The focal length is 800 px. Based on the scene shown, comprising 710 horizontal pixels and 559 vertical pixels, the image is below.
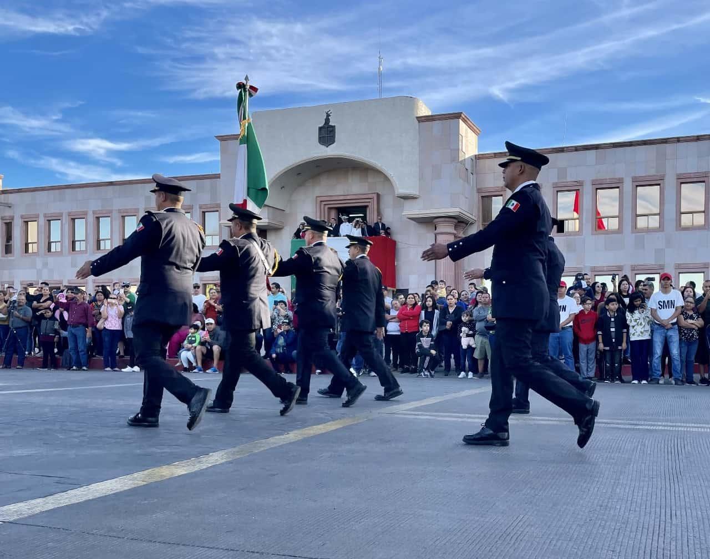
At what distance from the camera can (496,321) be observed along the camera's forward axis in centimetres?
570

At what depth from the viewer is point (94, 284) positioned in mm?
37312

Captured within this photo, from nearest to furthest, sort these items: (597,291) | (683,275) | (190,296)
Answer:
1. (190,296)
2. (597,291)
3. (683,275)

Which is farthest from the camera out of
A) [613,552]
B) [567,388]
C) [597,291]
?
[597,291]

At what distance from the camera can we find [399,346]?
1686 centimetres

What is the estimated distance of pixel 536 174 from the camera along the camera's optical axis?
234 inches

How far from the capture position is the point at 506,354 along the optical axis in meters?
5.59

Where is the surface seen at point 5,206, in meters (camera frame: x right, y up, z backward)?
(-17.11, 3.60, -39.44)

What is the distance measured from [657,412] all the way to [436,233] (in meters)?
22.5

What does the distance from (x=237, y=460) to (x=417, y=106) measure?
26.5m

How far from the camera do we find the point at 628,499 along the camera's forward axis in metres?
4.01

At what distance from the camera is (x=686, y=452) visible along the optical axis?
544cm

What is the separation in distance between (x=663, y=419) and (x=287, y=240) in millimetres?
26966

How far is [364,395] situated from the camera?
9992 mm

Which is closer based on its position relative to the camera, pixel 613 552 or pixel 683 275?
pixel 613 552

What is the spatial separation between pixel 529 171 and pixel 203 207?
99.9 ft

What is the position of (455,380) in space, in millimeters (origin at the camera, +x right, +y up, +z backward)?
(1773, -1793, -14250)

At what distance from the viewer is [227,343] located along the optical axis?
7602 millimetres

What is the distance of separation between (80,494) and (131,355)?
14.1 m

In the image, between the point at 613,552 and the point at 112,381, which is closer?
the point at 613,552

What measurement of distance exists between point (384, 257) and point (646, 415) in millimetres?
22957

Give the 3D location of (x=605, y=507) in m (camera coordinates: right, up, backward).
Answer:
(1.20, -1.09, -3.83)

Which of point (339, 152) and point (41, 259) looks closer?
point (339, 152)
